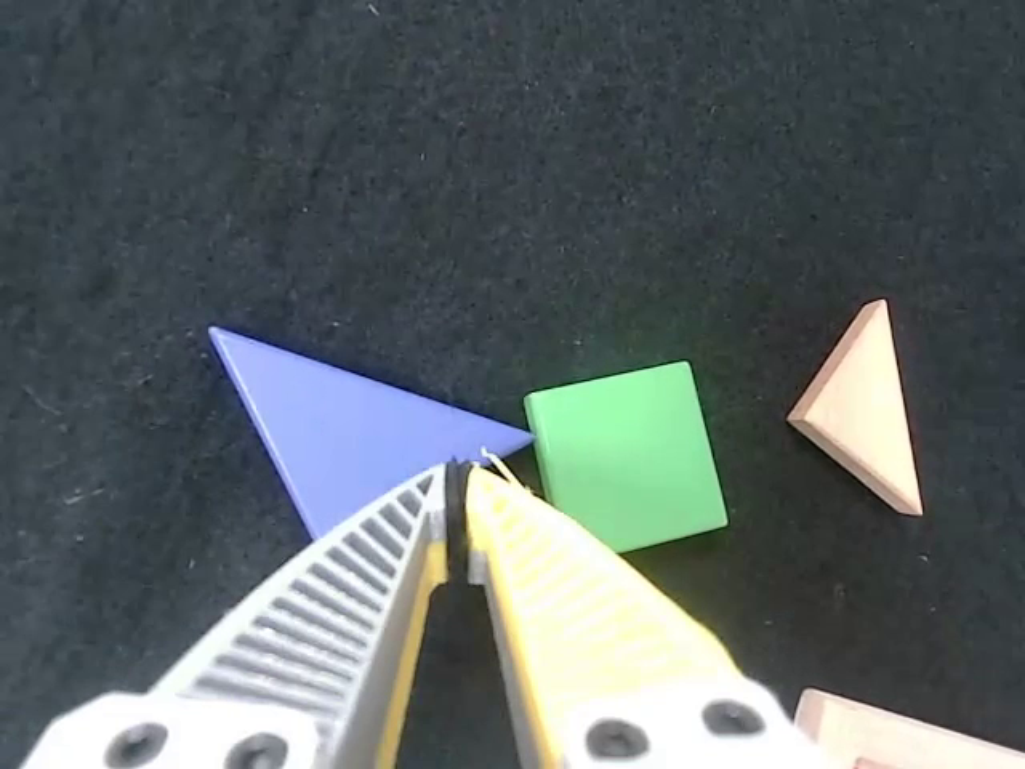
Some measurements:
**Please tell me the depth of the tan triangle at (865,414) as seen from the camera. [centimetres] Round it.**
Somewhere near 16 centimetres.

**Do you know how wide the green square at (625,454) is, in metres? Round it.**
I'd say 0.04 metres.

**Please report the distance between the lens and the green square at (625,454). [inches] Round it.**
I'd say 6 inches.

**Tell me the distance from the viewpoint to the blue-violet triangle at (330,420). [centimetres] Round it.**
Roughly 14 centimetres.

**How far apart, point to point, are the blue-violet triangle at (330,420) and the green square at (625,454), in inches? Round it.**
They're about 2 inches apart.

